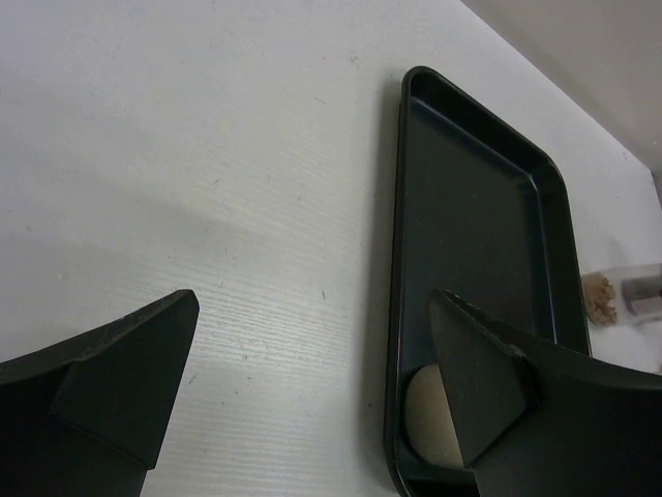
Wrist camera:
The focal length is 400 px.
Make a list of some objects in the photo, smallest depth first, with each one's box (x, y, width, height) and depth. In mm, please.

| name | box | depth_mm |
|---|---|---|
| beige round object | [404, 364, 58, 104] | 241 |
| black tray | [385, 67, 205, 430] | 377 |
| clear plastic bottle | [581, 264, 81, 63] | 435 |

